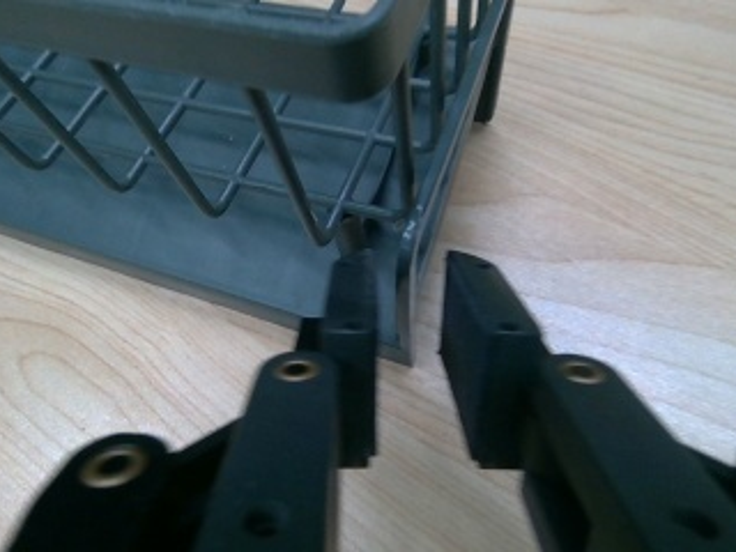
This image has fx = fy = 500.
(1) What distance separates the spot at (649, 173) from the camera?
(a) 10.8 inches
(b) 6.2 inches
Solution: b
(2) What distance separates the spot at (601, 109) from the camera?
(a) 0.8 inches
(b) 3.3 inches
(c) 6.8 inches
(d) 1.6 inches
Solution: c
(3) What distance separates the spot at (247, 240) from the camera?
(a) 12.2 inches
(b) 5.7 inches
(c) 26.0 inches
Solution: b
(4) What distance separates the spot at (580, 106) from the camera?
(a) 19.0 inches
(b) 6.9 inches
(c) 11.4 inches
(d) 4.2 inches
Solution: b
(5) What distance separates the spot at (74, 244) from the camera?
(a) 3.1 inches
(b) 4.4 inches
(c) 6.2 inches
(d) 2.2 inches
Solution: c
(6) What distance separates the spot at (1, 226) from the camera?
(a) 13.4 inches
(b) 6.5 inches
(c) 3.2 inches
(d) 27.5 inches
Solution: b
